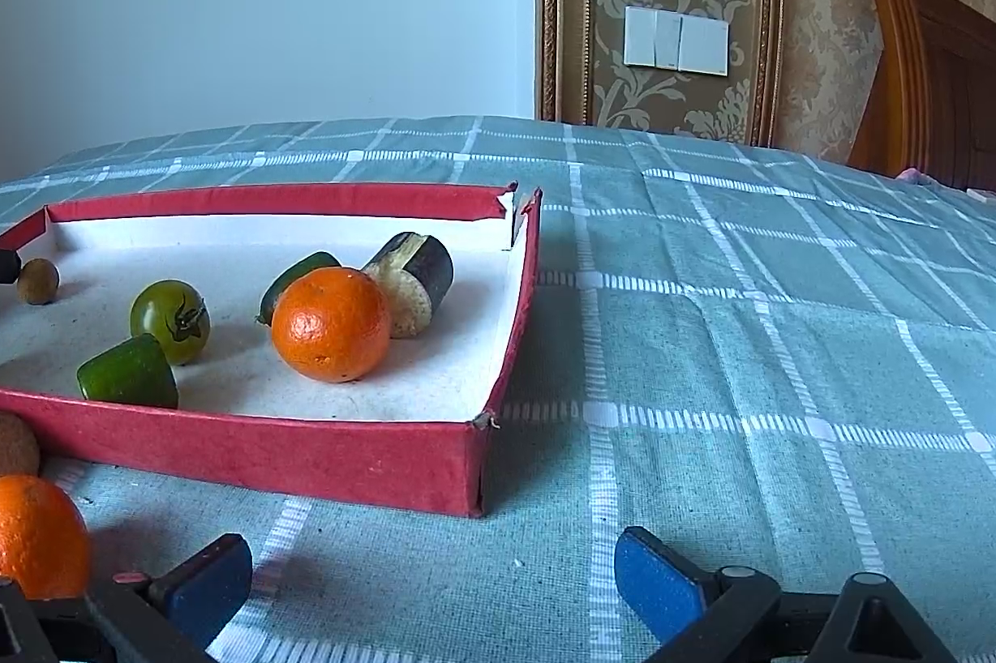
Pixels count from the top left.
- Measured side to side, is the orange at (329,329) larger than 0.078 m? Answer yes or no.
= no
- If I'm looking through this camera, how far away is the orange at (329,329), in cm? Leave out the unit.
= 20.6
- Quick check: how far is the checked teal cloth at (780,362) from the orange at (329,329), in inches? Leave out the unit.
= 7.3
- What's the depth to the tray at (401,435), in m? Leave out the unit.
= 0.153
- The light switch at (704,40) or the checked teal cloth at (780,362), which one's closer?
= checked teal cloth
